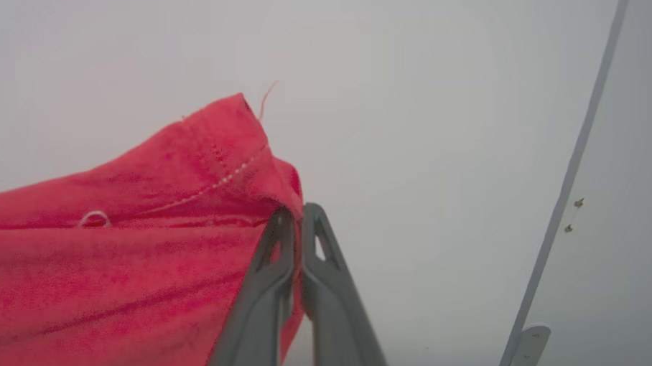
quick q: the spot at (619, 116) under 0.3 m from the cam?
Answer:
nope
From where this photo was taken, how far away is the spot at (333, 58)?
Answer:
approximately 0.305 m
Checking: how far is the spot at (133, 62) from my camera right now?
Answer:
approximately 0.266 m
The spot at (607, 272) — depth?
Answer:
approximately 0.529 m
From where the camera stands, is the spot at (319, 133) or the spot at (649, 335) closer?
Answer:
the spot at (319, 133)
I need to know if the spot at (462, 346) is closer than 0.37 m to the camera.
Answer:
nope
